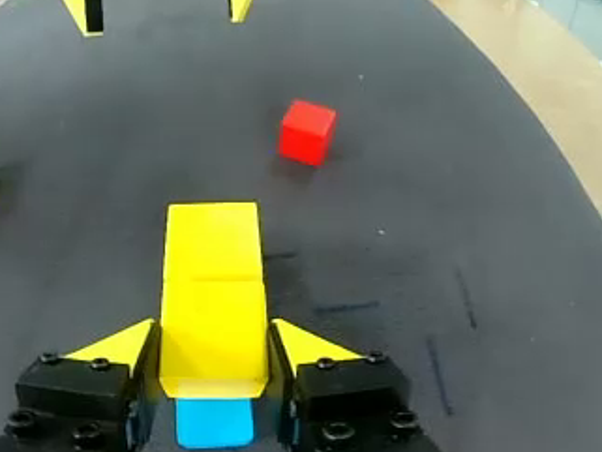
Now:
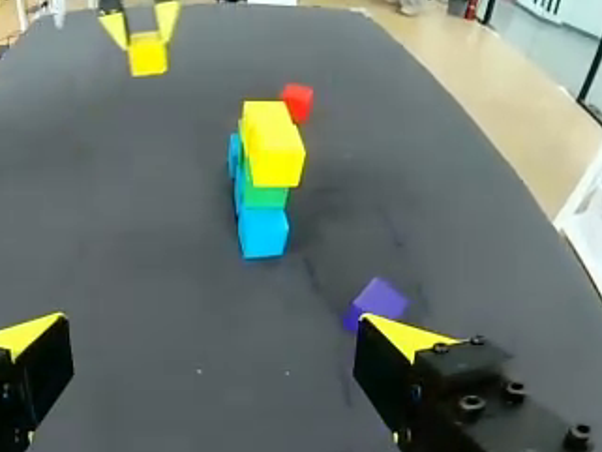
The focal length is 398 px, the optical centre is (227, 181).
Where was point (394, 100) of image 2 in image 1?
[453, 113]
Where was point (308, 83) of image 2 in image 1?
[328, 87]
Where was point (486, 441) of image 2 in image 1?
on the gripper
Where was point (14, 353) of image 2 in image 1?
on the gripper
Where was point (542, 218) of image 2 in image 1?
out of view
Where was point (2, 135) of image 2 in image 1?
out of view
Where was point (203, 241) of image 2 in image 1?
hidden
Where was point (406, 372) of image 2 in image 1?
on the gripper
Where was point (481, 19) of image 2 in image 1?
out of view
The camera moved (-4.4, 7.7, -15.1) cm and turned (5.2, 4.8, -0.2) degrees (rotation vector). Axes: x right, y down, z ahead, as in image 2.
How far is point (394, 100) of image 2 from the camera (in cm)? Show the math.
Match in image 1: (453, 113)
Lens distortion: too large to triangulate
Depth by eye: about 48.3 cm
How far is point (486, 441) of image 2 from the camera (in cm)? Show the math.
Match in image 1: it moves with the camera, so can't triangulate
Depth by eye: about 4.2 cm
